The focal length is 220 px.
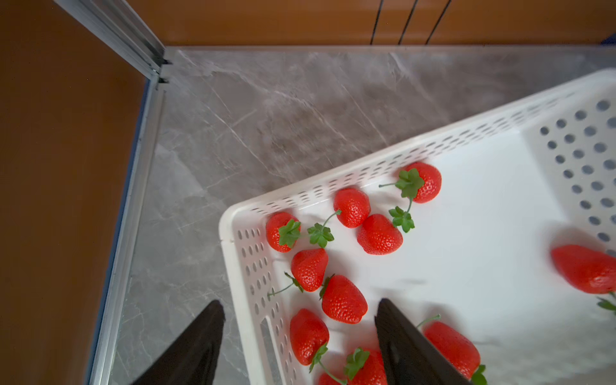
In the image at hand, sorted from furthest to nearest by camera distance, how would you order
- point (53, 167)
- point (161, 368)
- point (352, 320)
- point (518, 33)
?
point (518, 33)
point (53, 167)
point (352, 320)
point (161, 368)

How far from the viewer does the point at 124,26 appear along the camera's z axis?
28.3 cm

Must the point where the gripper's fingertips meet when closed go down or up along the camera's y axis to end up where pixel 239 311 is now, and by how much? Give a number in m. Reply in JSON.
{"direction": "down", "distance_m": 0.042}

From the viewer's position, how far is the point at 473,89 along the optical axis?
0.863ft

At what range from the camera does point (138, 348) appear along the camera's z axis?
0.25m

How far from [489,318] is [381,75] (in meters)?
0.28

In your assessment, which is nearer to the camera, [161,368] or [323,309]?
[161,368]

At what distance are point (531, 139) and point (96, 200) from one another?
528 millimetres

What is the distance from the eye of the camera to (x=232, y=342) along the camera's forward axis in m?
0.24

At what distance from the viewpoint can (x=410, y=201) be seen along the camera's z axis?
239mm

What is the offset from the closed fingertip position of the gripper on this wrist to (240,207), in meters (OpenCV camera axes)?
(-0.054, -0.036, 0.092)

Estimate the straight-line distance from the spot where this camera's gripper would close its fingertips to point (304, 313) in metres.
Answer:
0.16

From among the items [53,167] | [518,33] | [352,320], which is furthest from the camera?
[518,33]

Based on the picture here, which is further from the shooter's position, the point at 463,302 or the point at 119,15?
the point at 119,15

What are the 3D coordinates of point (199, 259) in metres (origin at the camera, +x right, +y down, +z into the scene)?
(-0.126, 0.080, 0.263)

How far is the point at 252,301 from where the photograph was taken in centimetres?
18.4

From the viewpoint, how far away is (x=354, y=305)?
212 millimetres

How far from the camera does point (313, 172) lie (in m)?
0.27

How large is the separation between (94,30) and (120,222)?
0.742ft

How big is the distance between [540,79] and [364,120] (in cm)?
21.3

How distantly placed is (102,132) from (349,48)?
1.120ft

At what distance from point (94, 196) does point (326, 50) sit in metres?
0.35

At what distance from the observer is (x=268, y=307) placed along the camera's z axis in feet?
0.69

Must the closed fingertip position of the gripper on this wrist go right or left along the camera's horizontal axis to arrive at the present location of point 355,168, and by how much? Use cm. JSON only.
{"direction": "right", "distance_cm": 4.7}

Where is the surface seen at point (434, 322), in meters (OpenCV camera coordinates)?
(0.140, 0.131, 0.226)

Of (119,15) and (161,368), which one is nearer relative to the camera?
(161,368)

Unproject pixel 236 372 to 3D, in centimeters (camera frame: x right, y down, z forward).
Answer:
(-7.3, 19.1, 23.9)
